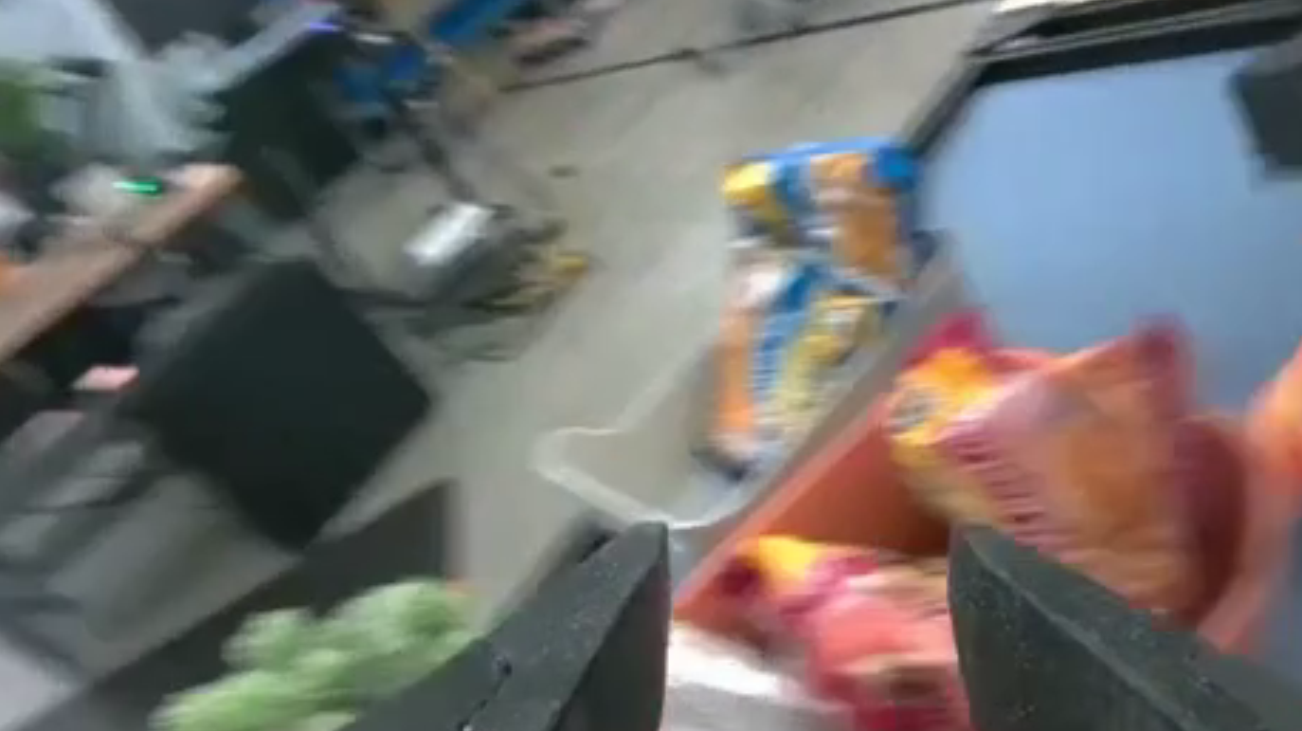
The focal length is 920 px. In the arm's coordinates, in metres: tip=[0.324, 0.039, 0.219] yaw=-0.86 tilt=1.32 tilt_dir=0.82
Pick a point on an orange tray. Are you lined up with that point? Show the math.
Orange tray: at (842, 502)
Going straight down, the gripper lands: below the picture
Offset right in the picture ~ -0.033 m
Offset up in the picture ~ 0.189 m
Picture right, in the arm's axes = (cos(yaw), sin(yaw)) = (cos(-0.86), sin(-0.86)) = (0.652, -0.758)
Picture up, in the arm's axes = (-sin(yaw), cos(yaw)) = (0.758, 0.652)
Move = offset right * picture right + offset up * picture up = -0.033 * (0.652, -0.758) + 0.189 * (0.758, 0.652) = (0.122, 0.148) m
Goal = tip + move = (0.324, 0.039) + (0.122, 0.148) = (0.446, 0.187) m
Length of the move = sqrt(0.122**2 + 0.148**2) = 0.192 m
Lined up (within 0.02 m)? 0.192 >= 0.02, so no
